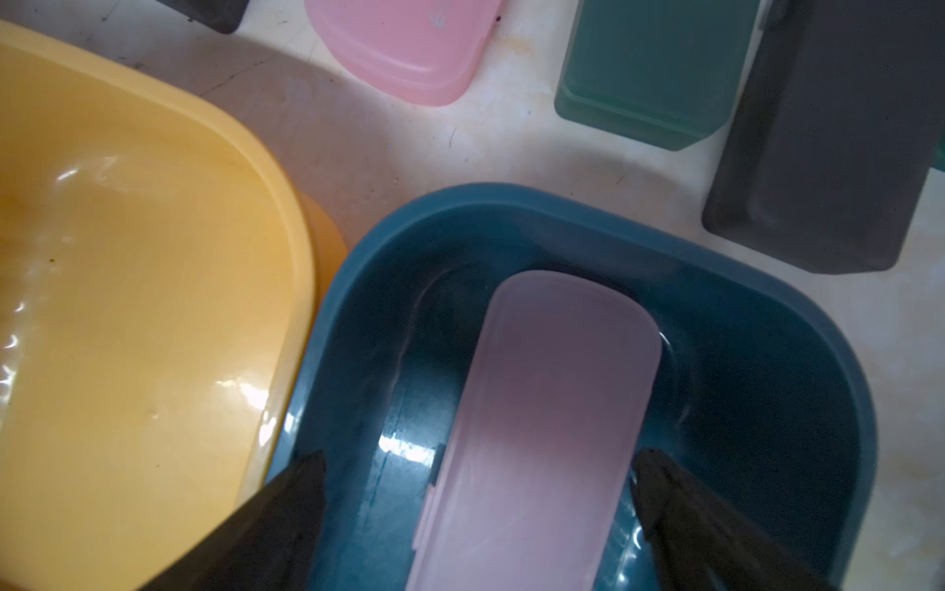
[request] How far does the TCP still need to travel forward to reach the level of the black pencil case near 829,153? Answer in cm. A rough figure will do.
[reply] 9 centimetres
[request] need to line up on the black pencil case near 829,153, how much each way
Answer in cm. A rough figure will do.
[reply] 15 centimetres to the right; 7 centimetres up
